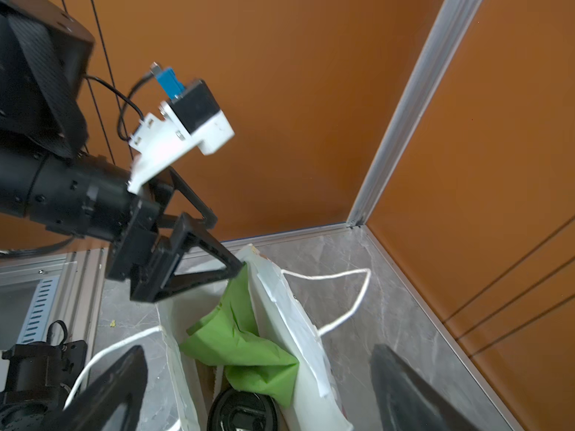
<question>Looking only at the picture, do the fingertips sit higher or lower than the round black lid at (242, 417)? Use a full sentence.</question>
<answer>The fingertips are higher in the picture.</answer>
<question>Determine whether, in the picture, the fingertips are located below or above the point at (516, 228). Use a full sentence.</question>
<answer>The fingertips appear below the point at (516, 228) in the picture.</answer>
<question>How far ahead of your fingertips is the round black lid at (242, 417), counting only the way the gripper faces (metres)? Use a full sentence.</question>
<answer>Looking down the gripper's axis, the fingertips are behind the round black lid at (242, 417) by 0.106 metres.</answer>
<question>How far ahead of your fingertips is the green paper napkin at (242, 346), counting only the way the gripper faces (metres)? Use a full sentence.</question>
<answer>Looking down the gripper's axis, the fingertips are behind the green paper napkin at (242, 346) by 0.130 metres.</answer>
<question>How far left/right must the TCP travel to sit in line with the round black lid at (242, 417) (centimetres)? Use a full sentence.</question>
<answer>To line the gripper up with the round black lid at (242, 417), it needs to move 2.2 centimetres left.</answer>
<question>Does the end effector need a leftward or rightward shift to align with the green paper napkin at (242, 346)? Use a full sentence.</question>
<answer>To bring the tool in line with the green paper napkin at (242, 346), nudge it left.</answer>
